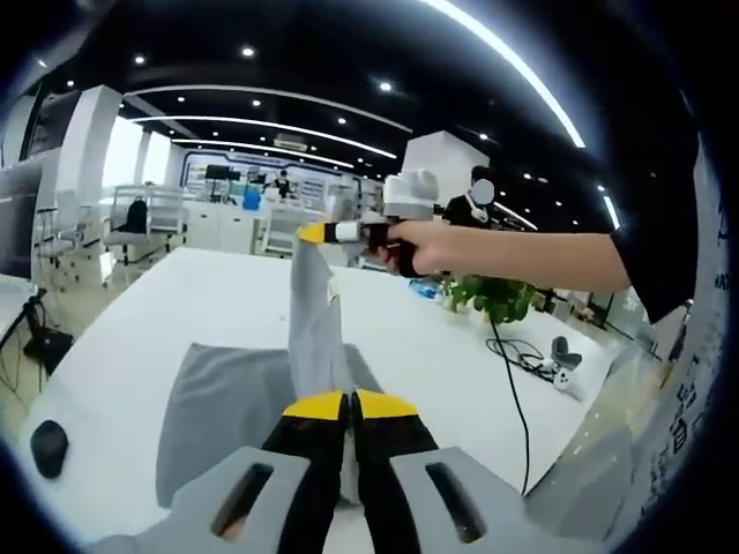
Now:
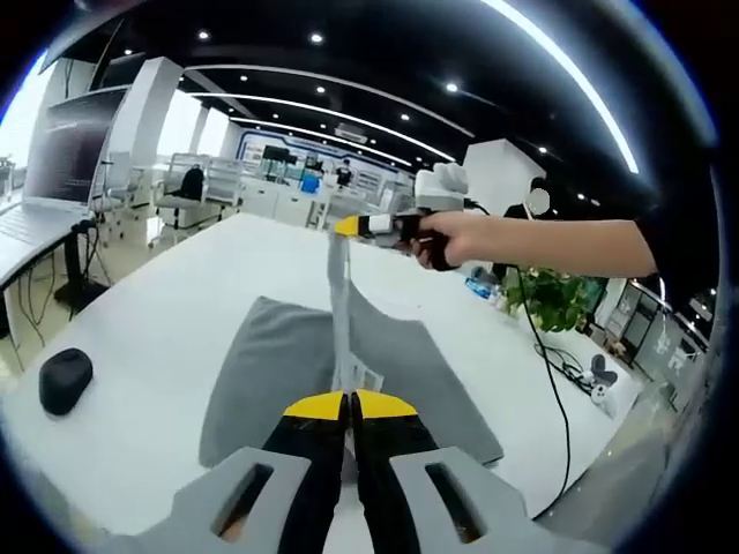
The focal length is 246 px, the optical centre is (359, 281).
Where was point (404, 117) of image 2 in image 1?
[341, 120]
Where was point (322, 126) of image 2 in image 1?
[262, 138]
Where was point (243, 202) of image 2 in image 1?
[187, 228]
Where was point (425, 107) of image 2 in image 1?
[362, 109]
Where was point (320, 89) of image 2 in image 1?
[256, 102]
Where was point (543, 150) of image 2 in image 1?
[484, 137]
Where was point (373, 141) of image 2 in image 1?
[313, 148]
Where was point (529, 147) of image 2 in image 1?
[470, 135]
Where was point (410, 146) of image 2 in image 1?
[350, 148]
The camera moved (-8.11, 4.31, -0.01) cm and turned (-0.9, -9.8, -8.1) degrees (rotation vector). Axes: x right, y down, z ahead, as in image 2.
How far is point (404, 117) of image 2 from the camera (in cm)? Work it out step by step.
Same point in image 1: (341, 120)
Lens distortion: too large to triangulate
Depth ≈ 398.7 cm
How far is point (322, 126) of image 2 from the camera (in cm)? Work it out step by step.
Same point in image 1: (262, 138)
Lens distortion: too large to triangulate
Depth ≈ 529.1 cm
